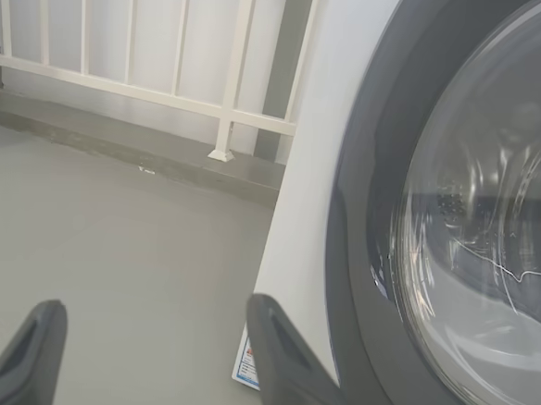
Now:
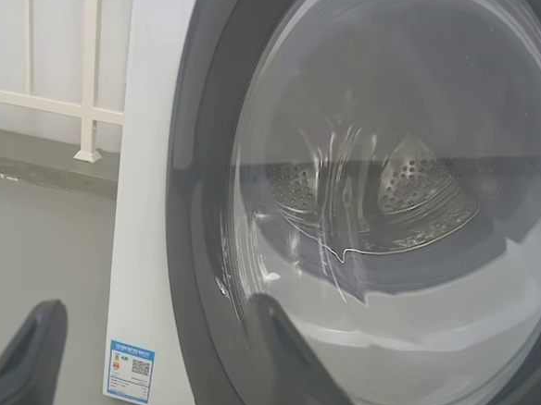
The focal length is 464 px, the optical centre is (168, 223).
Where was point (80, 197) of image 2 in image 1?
[211, 194]
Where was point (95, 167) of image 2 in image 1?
[227, 166]
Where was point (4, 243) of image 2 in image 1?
[141, 230]
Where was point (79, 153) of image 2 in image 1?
[213, 152]
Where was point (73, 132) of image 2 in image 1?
[210, 132]
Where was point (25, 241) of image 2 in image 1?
[160, 231]
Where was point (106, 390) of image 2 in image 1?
[236, 376]
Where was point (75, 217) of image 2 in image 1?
[206, 213]
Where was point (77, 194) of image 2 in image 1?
[208, 191]
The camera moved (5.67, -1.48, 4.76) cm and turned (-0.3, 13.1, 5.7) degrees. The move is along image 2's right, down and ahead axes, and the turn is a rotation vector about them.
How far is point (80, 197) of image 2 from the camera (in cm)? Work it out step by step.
In image 1: (211, 194)
Lens distortion: small
With the camera's turn undone = (211, 194) rotated by (0.3, -13.1, -5.7) degrees = (101, 193)
Parallax in x = 101 - 80 = 21 px
Pixels from centre = 101 - 168 = -67 px
Depth = (focal length * move right - pixels from centre * move ahead) / parallax = (464 * 5.67 - (-67) * 4.76) / 21 = (2630.88 - (-318.92)) / 21 = 2949.8 / 21 = 140.5 cm
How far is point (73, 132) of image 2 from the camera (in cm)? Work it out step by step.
In image 1: (210, 132)
Lens distortion: small
With the camera's turn undone = (210, 132) rotated by (0.3, -13.1, -5.7) degrees = (94, 130)
Parallax in x = 94 - 73 = 21 px
Pixels from centre = 94 - 168 = -74 px
Depth = (focal length * move right - pixels from centre * move ahead) / parallax = (464 * 5.67 - (-74) * 4.76) / 21 = (2630.88 - (-352.24)) / 21 = 2983.12 / 21 = 142.1 cm
